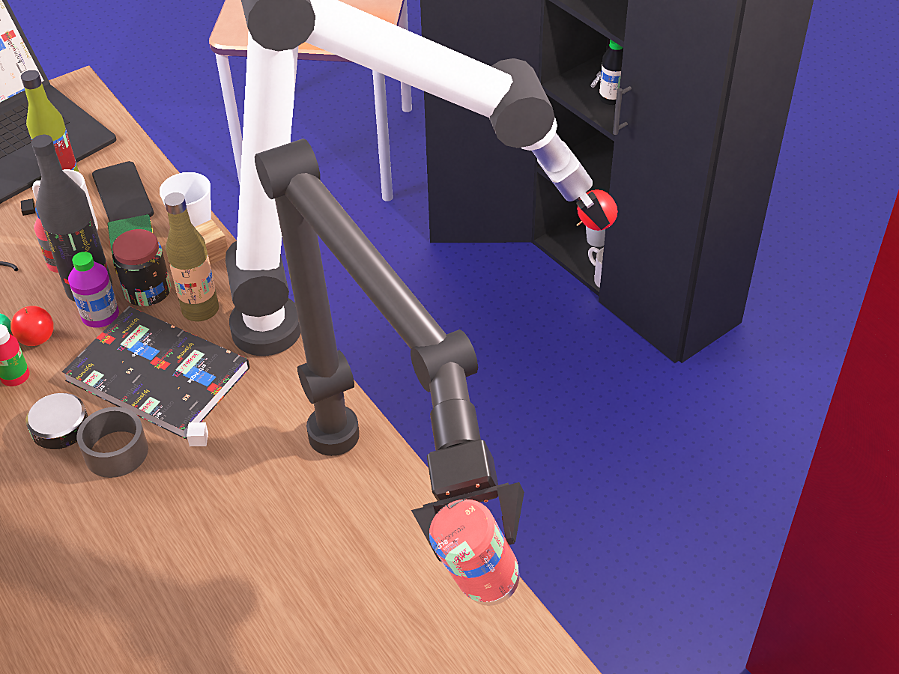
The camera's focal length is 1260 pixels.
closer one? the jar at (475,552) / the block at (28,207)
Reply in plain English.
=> It's the jar.
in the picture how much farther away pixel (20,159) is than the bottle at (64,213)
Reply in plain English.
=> 37 centimeters farther.
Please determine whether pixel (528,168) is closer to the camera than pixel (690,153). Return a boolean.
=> False
